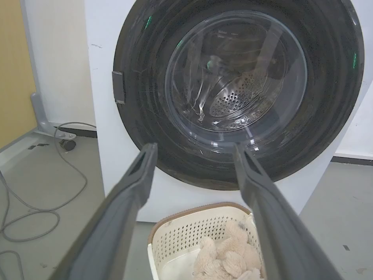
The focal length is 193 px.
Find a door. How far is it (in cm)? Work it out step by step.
Position in the image: (137, 98)
Endpoints: (124, 95), (357, 95)
Span in pixels = 357 − 124 = 233 px
Real span ≈ 47.7 cm
Distance = focal length × real span / span in pixels = 193 × 47.7 / 233 = 39.5 cm
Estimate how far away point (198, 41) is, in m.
0.391
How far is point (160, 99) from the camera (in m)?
0.434
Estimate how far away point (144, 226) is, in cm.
64.4
